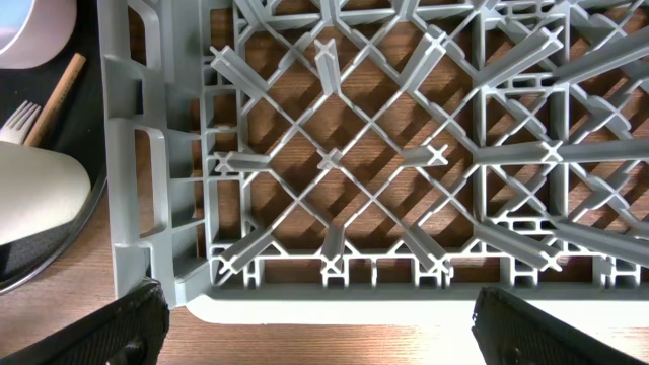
For a straight-on approach to the white bowl at <37, 20>, shift the end effector 20 cm to the left and 8 cm up.
Depth-wise, along the approach, the white bowl at <37, 20> lies in front of the fingers by 18 cm.
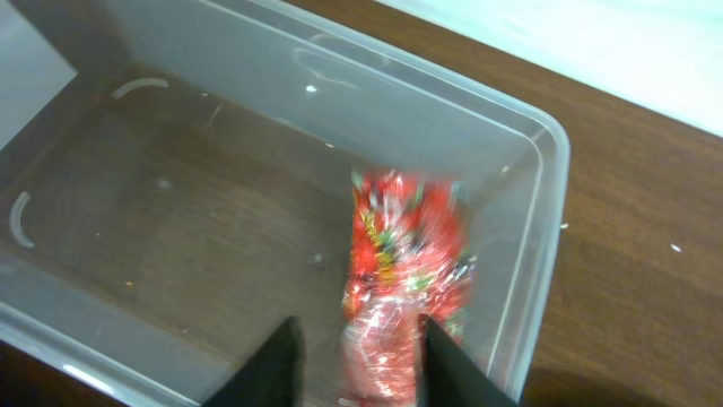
Depth-wise, along the approach, the red wrapper at <410, 273> lies in front of the fingers by 11 cm.
